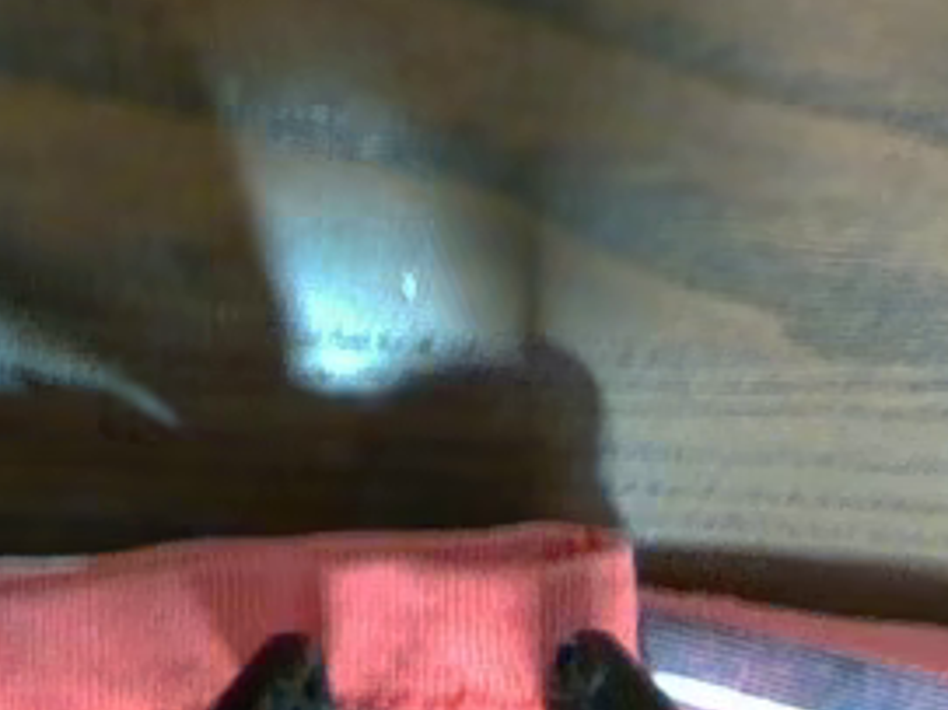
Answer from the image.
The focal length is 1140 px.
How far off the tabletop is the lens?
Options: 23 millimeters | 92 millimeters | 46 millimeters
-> 92 millimeters
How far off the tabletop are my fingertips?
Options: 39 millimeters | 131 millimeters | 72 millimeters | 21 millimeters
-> 21 millimeters
